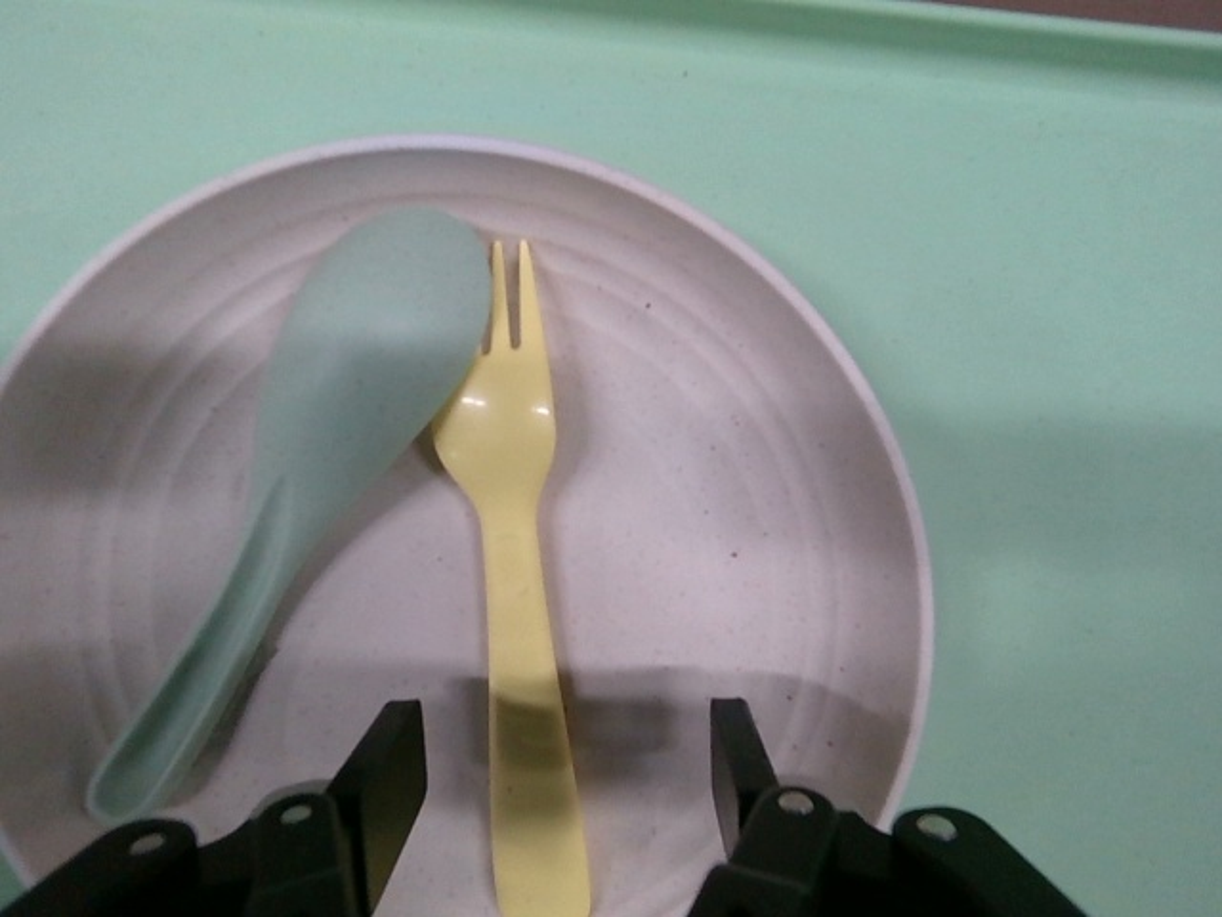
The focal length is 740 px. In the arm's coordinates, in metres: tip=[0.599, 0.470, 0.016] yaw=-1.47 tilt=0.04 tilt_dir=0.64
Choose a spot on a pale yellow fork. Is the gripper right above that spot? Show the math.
Pale yellow fork: at (512, 574)
Spot straight below the gripper: (567, 730)
Gap right in the image ≈ -0.010 m
Gap up in the image ≈ 0.037 m
Image right, in the arm's axes = (cos(yaw), sin(yaw)) = (cos(-1.47), sin(-1.47)) = (0.101, -0.995)
Image up, in the arm's axes = (-sin(yaw), cos(yaw)) = (0.995, 0.101)
Move = gap right × image right + gap up × image up = -0.010 × (0.101, -0.995) + 0.037 × (0.995, 0.101) = (0.036, 0.014) m
Goal = tip + move = (0.599, 0.470) + (0.036, 0.014) = (0.635, 0.484) m
Distance to move = √(0.036² + 0.014²) = 0.039 m
Lined up (within 0.02 m)? 0.039 ≥ 0.02, so no
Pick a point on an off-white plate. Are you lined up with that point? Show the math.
Off-white plate: at (764, 516)
Spot straight below the gripper: (567, 730)
Gap right in the image ≈ 0.045 m
Gap up in the image ≈ 0.047 m
Image right, in the arm's axes = (cos(yaw), sin(yaw)) = (cos(-1.47), sin(-1.47)) = (0.101, -0.995)
Image up, in the arm's axes = (-sin(yaw), cos(yaw)) = (0.995, 0.101)
Move = gap right × image right + gap up × image up = 0.045 × (0.101, -0.995) + 0.047 × (0.995, 0.101) = (0.051, -0.040) m
Goal = tip + move = (0.599, 0.470) + (0.051, -0.040) = (0.650, 0.430) m
Distance to move = √(0.051² + (-0.040)²) = 0.065 m
Lined up (within 0.02 m)? 0.065 ≥ 0.02, so no
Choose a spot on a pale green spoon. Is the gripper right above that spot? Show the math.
Pale green spoon: at (327, 497)
Spot straight below the gripper: (567, 730)
Gap right in the image ≈ -0.044 m
Gap up in the image ≈ 0.056 m
Image right, in the arm's axes = (cos(yaw), sin(yaw)) = (cos(-1.47), sin(-1.47)) = (0.101, -0.995)
Image up, in the arm's axes = (-sin(yaw), cos(yaw)) = (0.995, 0.101)
Move = gap right × image right + gap up × image up = -0.044 × (0.101, -0.995) + 0.056 × (0.995, 0.101) = (0.051, 0.049) m
Goal = tip + move = (0.599, 0.470) + (0.051, 0.049) = (0.650, 0.519) m
Distance to move = √(0.051² + 0.049²) = 0.071 m
Lined up (within 0.02 m)? 0.071 ≥ 0.02, so no
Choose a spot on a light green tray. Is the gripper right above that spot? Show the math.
Light green tray: at (1070, 287)
Spot straight below the gripper: (567, 730)
Gap right in the image ≈ 0.114 m
Gap up in the image ≈ 0.098 m
Image right, in the arm's axes = (cos(yaw), sin(yaw)) = (cos(-1.47), sin(-1.47)) = (0.101, -0.995)
Image up, in the arm's axes = (-sin(yaw), cos(yaw)) = (0.995, 0.101)
Move = gap right × image right + gap up × image up = 0.114 × (0.101, -0.995) + 0.098 × (0.995, 0.101) = (0.109, -0.104) m
Goal = tip + move = (0.599, 0.470) + (0.109, -0.104) = (0.708, 0.366) m
Distance to move = √(0.109² + (-0.104)²) = 0.151 m
Lined up (within 0.02 m)? 0.151 ≥ 0.02, so no
